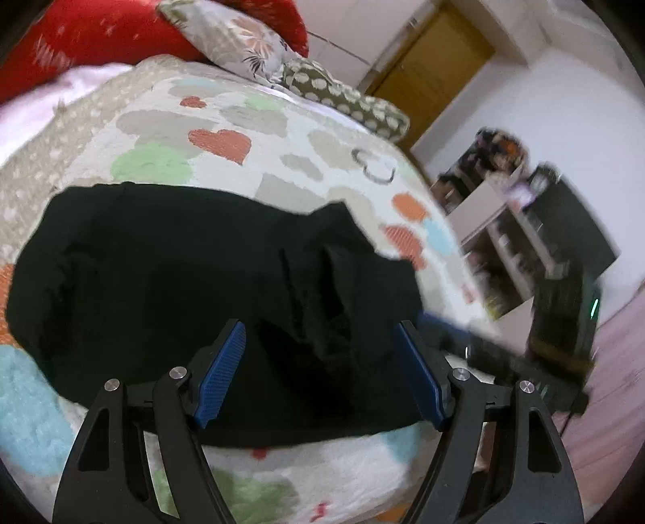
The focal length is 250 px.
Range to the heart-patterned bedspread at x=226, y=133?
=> 30.4 cm
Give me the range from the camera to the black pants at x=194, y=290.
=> 14.4 cm
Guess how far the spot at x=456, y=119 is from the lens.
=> 227.7 cm
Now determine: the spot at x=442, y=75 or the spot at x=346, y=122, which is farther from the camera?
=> the spot at x=442, y=75
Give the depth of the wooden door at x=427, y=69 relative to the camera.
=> 196.9 cm
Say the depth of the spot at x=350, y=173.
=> 41.4 cm
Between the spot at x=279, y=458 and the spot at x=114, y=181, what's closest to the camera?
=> the spot at x=279, y=458
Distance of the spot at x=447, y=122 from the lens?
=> 241.0 cm
